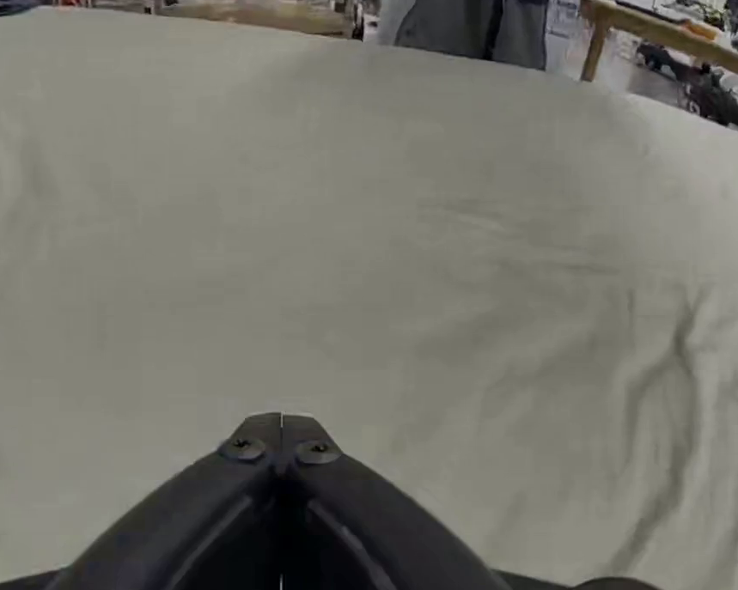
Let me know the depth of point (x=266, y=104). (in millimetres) The depth is 511 millimetres.
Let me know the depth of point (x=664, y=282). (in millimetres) The depth is 378 millimetres.
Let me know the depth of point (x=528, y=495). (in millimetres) The depth is 222 millimetres.
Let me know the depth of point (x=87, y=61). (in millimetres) The depth is 543 millimetres.
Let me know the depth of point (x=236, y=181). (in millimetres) The depth is 375 millimetres.
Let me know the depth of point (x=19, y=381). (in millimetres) The depth is 201 millimetres.
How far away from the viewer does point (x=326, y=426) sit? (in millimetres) Roughly 233 millimetres.
